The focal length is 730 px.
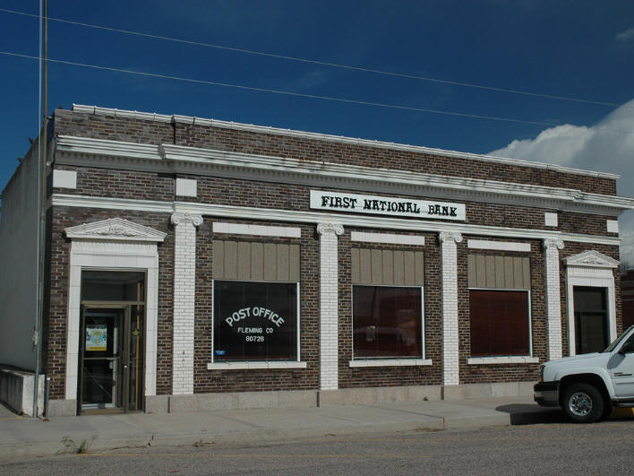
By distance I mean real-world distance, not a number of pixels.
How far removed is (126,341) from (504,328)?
10.1 meters

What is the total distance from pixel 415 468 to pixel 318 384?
821 cm

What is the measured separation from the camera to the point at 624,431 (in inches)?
495

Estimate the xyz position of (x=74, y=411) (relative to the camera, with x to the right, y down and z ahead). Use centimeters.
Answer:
(-499, 358, 1516)

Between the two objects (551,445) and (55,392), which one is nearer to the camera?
(551,445)

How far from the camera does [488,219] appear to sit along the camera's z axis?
20.1m

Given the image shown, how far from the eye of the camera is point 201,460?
10.6m

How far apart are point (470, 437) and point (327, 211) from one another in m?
7.17

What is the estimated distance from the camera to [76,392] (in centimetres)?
1526

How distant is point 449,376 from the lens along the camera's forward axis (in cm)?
1893

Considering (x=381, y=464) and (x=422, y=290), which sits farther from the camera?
(x=422, y=290)

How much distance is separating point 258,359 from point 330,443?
503 centimetres

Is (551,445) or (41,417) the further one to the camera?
(41,417)

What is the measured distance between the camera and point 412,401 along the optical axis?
60.6 feet

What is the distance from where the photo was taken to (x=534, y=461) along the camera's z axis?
9.79 meters

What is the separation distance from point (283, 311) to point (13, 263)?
816cm

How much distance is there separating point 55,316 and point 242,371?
13.8 ft

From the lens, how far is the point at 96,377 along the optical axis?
1589cm

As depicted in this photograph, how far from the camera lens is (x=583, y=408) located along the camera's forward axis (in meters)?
14.3

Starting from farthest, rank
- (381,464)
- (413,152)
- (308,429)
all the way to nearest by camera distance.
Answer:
(413,152), (308,429), (381,464)

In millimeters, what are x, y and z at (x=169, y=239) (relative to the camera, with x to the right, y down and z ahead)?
(-3287, 40, 16403)

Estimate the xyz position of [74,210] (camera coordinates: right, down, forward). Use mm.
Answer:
(-5150, -591, 15661)

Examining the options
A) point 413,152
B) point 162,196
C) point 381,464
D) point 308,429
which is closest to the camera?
point 381,464
